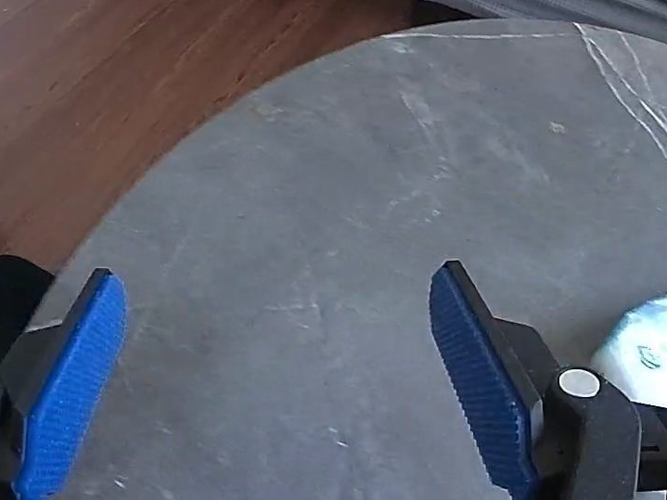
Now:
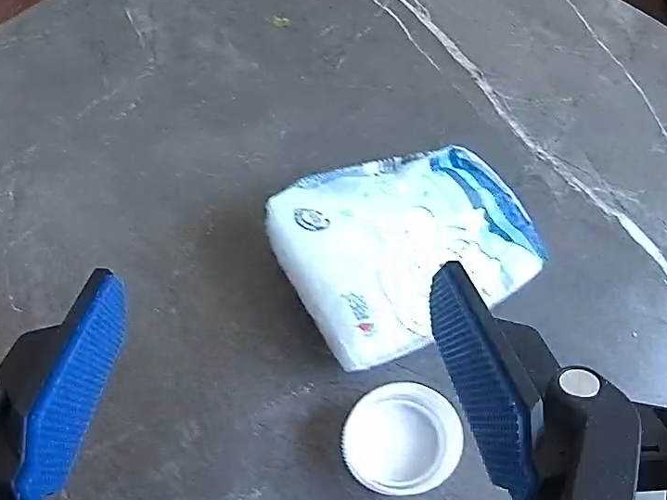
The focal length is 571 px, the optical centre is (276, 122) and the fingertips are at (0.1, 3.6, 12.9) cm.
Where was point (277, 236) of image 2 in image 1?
[618, 372]
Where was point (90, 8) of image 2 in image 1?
[362, 86]
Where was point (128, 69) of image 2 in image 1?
[421, 166]
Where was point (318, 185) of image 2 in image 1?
[642, 319]
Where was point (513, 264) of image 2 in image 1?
out of view
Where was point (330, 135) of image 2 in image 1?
[621, 260]
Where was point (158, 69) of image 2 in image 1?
[453, 170]
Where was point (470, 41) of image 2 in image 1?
out of view
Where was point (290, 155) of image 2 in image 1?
[591, 279]
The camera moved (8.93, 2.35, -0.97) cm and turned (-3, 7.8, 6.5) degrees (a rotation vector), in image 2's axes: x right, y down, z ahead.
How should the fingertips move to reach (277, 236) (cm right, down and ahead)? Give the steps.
In image 1: (618, 372)
Lens distortion: too large to triangulate
Estimated depth ≈ 16.0 cm
Right of the camera = (x - centre x) * depth / focal length = (277 - 276) * 16.0 / 571 = 0.0 cm
Down from the camera = (y - centre y) * depth / focal length = (236 - 122) * 16.0 / 571 = 3.2 cm
Offset = (right, down, depth) - fingertips = (0.0, 3.2, 16.0) - (0.1, 3.6, 12.9) = (-0.1, -0.4, 3.1) cm
Would the fingertips close on that exact spot? no
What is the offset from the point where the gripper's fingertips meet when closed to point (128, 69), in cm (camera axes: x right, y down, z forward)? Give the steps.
In image 1: (421, 166)
Lens distortion: small
Without the rotation = (421, 166) rotated by (3, -7.8, -6.5) degrees = (343, 123)
Parallax in x = 343 - 128 = 215 px
Pixels from centre = 343 - 276 = 67 px
Depth = (focal length * move right - pixels from centre * move ahead) / parallax = (571 * 8.93 - 67 * (-0.97)) / 215 = (5099.03 - (-64.99)) / 215 = 5164.02 / 215 = 24.0 cm
Right of the camera ≈ -6.4 cm
Down from the camera ≈ -2.3 cm
Offset = (right, down, depth) - fingertips = (-6.4, -2.3, 24.0) - (0.1, 3.6, 12.9) = (-6.5, -5.9, 11.1) cm
Would the fingertips close on that exact spot? no
